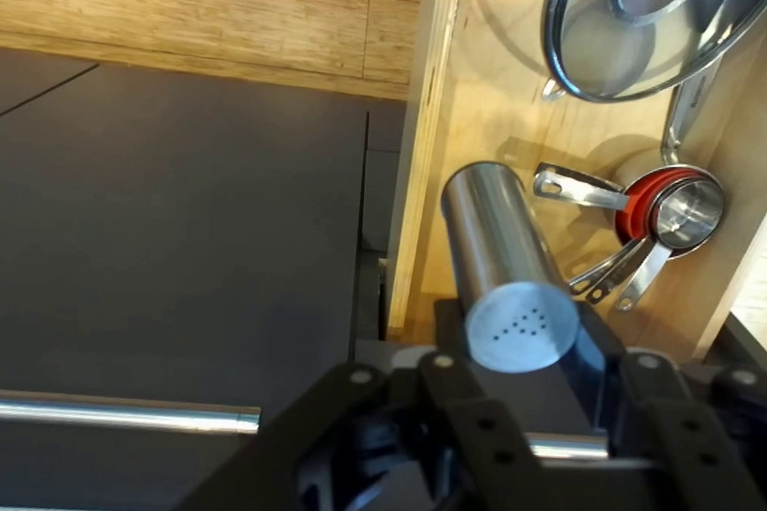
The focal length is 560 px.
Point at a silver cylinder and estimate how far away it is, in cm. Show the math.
Pixel: (496, 235)
Edge pixels: (455, 276), (551, 257)
Span in the image = sqrt((551 - 455)**2 + (276 - 257)**2) = 98 px
Real span ~ 2.9 cm
Distance from the camera = focal length * real span / span in the image = 560 * 2.9 / 98 = 16.6 cm
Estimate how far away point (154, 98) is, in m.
0.78
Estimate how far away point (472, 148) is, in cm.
44.5
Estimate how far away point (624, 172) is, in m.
0.44
